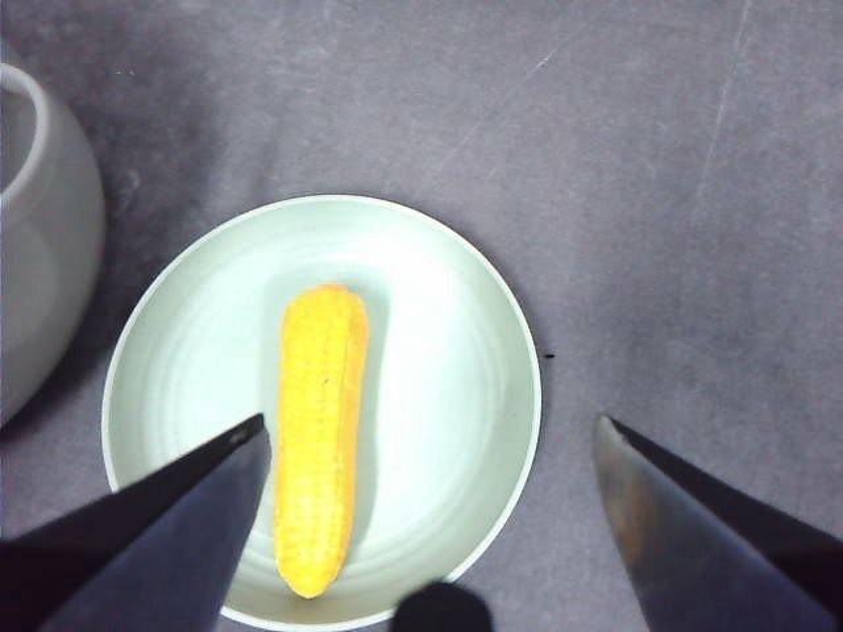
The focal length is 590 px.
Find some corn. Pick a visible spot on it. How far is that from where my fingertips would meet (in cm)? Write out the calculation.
Where the fingertips would meet: pixel (431, 428), depth ≈ 13.4 cm
Corn: pixel (320, 433), depth ≈ 25.5 cm
Ahead = object depth - fingertip depth = 25.5 - 13.4 = 12.1 cm
Right of the fingertips ≈ -4.8 cm
Down from the fingertips ≈ 2.5 cm
Straight-line distance = √(ahead² + right² + down²) = √(12.1² + (-4.8)² + 2.5²) = 13.3 cm
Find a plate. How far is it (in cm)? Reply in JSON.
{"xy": [460, 394], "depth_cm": 29.7}
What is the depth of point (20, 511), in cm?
28.5
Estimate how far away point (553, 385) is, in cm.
30.3
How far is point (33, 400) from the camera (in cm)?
30.0
